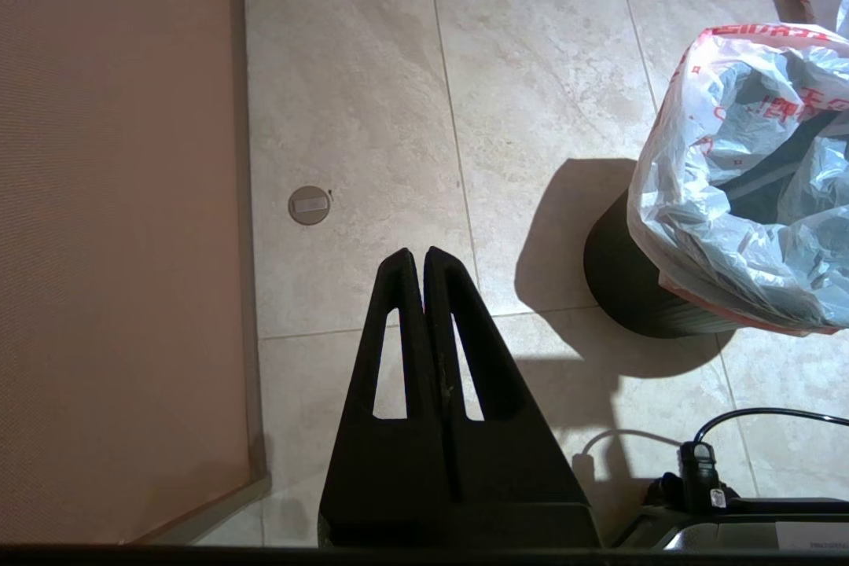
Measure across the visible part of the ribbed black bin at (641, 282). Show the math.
Real size ~ 17.9 cm
Edge pixels: (593, 226), (687, 335)
Size in pixels = sqrt((687 - 593)**2 + (335 - 226)**2) = 144 px
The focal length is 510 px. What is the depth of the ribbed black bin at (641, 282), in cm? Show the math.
Distance from the camera = focal length * real size / size in pixels = 510 * 17.9 / 144 = 63.4 cm
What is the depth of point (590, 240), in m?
0.692
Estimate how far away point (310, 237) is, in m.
0.712
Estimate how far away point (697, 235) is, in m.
0.399
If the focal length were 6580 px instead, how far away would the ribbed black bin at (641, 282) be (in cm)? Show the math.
Distance from the camera = focal length * real size / size in pixels = 6580 * 17.9 / 144 = 817.9 cm
